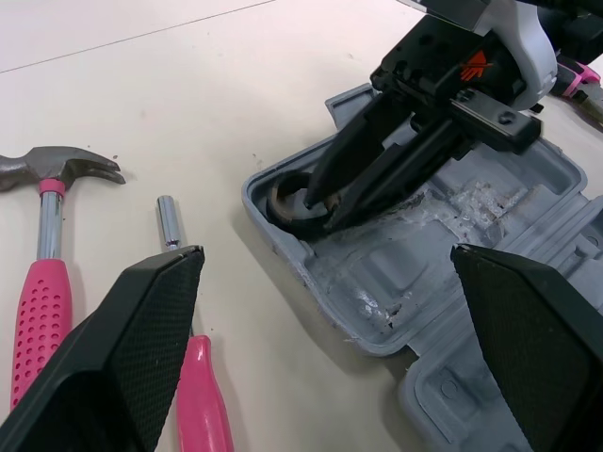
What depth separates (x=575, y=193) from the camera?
0.234 m

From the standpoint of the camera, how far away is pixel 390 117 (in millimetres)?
193

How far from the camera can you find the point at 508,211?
0.793ft

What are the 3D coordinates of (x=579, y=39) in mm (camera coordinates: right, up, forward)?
(119, 80, 156)

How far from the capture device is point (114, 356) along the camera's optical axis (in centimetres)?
5.7

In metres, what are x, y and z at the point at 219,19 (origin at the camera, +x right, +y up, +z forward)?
(-0.078, 0.201, 0.356)

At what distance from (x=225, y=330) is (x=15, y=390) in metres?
0.092

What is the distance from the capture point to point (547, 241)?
0.702 feet

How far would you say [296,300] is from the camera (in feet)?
0.678

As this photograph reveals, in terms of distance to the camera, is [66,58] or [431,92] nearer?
[431,92]

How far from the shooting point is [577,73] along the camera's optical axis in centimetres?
32.5

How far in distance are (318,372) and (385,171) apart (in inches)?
4.14

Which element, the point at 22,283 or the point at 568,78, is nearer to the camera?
the point at 22,283

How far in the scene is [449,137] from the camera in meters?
0.165

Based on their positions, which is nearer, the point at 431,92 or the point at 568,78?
the point at 431,92

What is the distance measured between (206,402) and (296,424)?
0.147ft

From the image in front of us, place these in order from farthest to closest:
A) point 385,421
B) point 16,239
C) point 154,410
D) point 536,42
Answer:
point 16,239
point 385,421
point 536,42
point 154,410

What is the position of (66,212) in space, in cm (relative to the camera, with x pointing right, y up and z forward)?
(-14.4, 0.9, 22.7)

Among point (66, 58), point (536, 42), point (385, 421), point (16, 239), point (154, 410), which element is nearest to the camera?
point (154, 410)

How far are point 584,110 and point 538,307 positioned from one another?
353mm

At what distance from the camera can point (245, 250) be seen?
8.74 inches

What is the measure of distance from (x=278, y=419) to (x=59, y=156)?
0.193m

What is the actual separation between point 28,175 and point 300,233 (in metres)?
0.166
